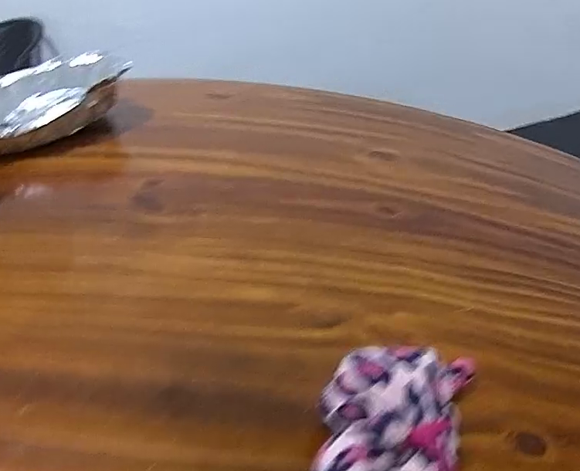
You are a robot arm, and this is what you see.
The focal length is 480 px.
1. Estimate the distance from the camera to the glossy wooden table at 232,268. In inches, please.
Around 11 inches.
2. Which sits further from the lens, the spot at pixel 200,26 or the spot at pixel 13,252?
The more distant is the spot at pixel 200,26.
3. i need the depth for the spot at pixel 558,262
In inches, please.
Around 13 inches.
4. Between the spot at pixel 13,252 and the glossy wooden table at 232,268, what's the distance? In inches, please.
Straight line: 6 inches.
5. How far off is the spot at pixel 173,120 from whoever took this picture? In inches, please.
Looks like 18 inches.
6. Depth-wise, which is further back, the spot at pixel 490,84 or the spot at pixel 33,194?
The spot at pixel 490,84 is the more distant one.
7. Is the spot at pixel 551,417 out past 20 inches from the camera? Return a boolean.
false
